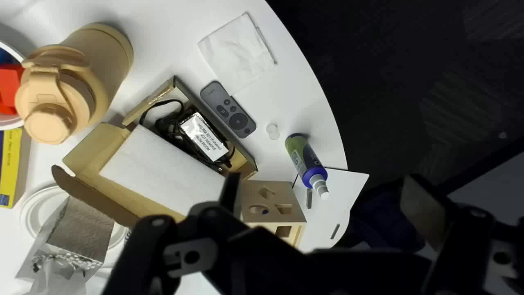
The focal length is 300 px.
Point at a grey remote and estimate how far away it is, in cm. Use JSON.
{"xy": [221, 101], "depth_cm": 59.9}
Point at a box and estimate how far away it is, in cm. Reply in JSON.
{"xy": [124, 205], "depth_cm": 58.3}
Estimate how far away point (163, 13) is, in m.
0.501
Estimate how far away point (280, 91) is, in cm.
62.1
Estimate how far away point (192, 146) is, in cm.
59.8
